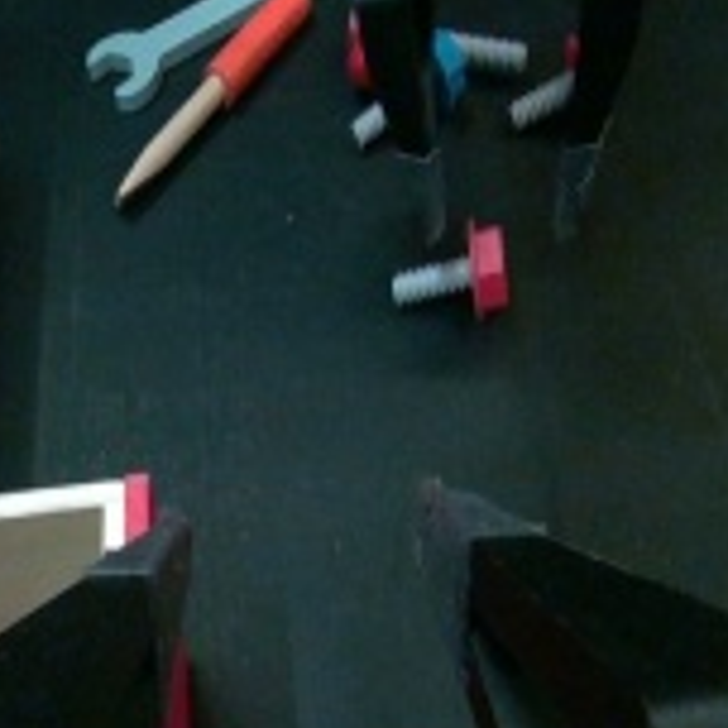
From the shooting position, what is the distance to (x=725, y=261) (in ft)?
1.003

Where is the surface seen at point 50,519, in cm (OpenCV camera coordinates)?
(-7.6, 2.8, 17.3)

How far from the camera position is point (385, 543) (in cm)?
25.0

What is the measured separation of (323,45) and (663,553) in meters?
0.230

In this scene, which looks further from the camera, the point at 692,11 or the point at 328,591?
the point at 692,11

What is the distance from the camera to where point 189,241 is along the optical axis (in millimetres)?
309

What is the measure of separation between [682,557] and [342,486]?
111mm

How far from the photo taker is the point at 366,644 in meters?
0.234

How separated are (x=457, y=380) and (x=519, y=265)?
1.96 inches

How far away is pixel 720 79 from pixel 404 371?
0.188 metres

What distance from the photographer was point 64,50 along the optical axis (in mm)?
367

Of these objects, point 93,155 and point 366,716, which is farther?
point 93,155

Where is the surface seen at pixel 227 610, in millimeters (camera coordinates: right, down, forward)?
(-44, 60, 238)

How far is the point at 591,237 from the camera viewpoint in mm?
311

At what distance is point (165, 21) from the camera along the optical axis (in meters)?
0.378

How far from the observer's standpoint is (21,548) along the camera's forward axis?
179 mm

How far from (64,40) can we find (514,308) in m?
0.246

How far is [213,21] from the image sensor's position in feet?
1.197

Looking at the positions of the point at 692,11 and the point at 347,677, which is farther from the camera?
the point at 692,11

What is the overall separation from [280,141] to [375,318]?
0.285 ft

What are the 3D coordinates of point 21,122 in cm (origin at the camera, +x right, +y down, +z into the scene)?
(-16.1, -8.6, 34.3)
